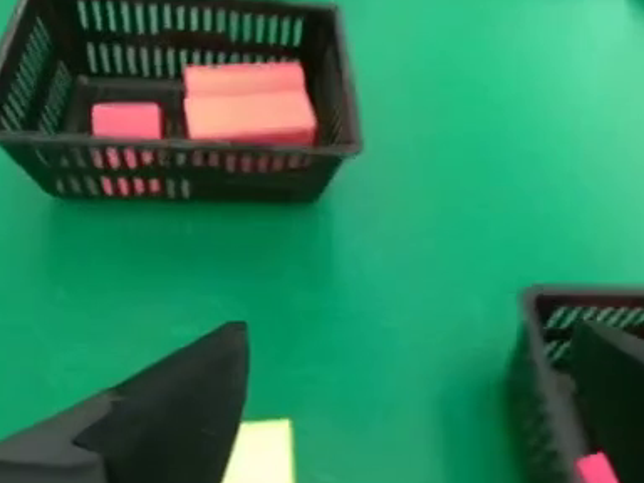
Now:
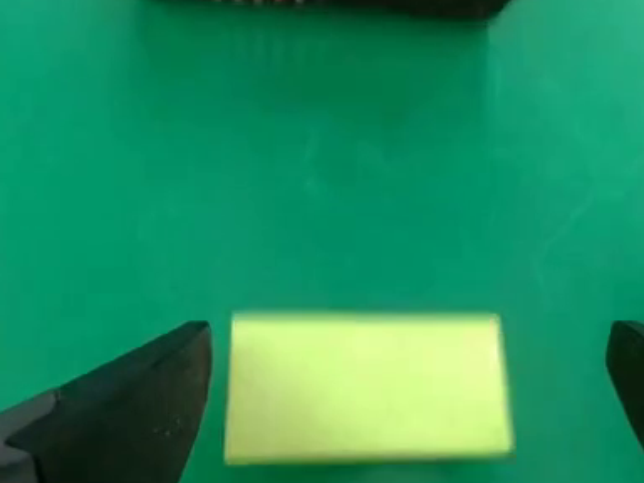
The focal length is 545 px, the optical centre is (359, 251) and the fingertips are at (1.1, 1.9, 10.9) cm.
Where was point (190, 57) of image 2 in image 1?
[90, 243]
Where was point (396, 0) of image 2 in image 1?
[240, 194]
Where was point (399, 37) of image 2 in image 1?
[245, 217]
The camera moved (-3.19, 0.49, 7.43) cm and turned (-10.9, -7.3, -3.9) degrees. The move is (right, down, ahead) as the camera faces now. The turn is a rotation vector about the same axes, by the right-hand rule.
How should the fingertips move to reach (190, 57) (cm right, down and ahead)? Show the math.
Same point in image 1: (90, 243)
Lens distortion: small
With the camera's turn undone = (90, 243) rotated by (10.9, 7.3, 3.9) degrees = (171, 125)
Shift in y = 125 - 57 = 68 px
Pixels from centre = 125 - 251 = -126 px
Depth = (focal length × move down - pixels from centre × move ahead) / shift = (545 × 0.49 - (-126) × 7.43) / 68 = (267.05 - (-936.18)) / 68 = 1203.23 / 68 = 17.7 cm
Right of the camera = (x - centre x) × depth / focal length = (190 - 359) × 17.7 / 545 = -5.5 cm
Down from the camera = (y - centre y) × depth / focal length = (57 - 251) × 17.7 / 545 = -6.3 cm
From the fingertips = (right, down, depth) - fingertips = (-5.5, -6.3, 17.7) - (1.1, 1.9, 10.9) = (-6.6, -8.2, 6.8) cm
Between the fingers? no
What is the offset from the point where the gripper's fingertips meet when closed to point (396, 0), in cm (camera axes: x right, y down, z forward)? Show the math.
Same point in image 1: (240, 194)
Lens distortion: small
With the camera's turn undone = (240, 194) rotated by (10.9, 7.3, 3.9) degrees = (316, 82)
Shift in y = 82 - 0 = 82 px
Pixels from centre = 82 - 251 = -169 px
Depth = (focal length × move down - pixels from centre × move ahead) / shift = (545 × 0.49 - (-169) × 7.43) / 82 = (267.05 - (-1255.67)) / 82 = 1522.72 / 82 = 18.6 cm
Right of the camera = (x - centre x) × depth / focal length = (396 - 359) × 18.6 / 545 = 1.3 cm
Down from the camera = (y - centre y) × depth / focal length = (0 - 251) × 18.6 / 545 = -8.6 cm
From the fingertips = (right, down, depth) - fingertips = (1.3, -8.6, 18.6) - (1.1, 1.9, 10.9) = (0.2, -10.5, 7.7) cm
Between the fingers? no
